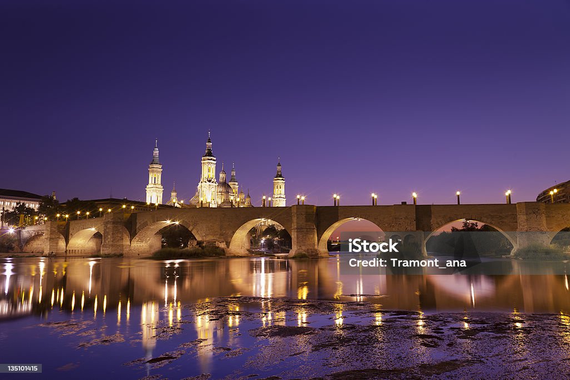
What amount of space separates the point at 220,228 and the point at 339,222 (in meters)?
13.1

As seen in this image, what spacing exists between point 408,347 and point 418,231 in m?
33.9

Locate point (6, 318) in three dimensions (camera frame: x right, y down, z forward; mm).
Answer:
(-6291, 2909, 9417)

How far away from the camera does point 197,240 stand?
48210 mm

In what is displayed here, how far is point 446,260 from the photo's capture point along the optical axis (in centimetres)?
3598

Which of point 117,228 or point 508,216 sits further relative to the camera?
point 117,228

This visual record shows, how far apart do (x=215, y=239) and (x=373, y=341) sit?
1615 inches

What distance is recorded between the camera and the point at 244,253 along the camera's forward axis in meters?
50.6

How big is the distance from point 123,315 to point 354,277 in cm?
1242

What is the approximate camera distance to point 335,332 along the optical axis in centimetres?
749

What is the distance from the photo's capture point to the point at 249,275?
69.5ft

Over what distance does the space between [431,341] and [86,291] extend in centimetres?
1204

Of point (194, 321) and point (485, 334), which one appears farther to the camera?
point (194, 321)

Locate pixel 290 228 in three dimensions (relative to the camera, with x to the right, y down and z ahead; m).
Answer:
(0.61, 4.23, 45.75)

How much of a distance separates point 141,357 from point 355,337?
3.46 m

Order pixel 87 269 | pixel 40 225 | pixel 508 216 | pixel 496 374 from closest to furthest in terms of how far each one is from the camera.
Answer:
pixel 496 374, pixel 87 269, pixel 508 216, pixel 40 225

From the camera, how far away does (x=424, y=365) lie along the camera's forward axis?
5458 millimetres

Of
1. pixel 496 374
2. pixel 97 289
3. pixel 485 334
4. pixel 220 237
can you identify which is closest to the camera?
pixel 496 374

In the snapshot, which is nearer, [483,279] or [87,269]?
[483,279]

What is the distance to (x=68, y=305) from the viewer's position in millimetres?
11253

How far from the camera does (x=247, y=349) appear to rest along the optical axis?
21.0 ft

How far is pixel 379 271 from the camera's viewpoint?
2336 cm

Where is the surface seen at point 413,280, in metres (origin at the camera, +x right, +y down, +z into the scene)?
(5.48, 3.85, 17.77)
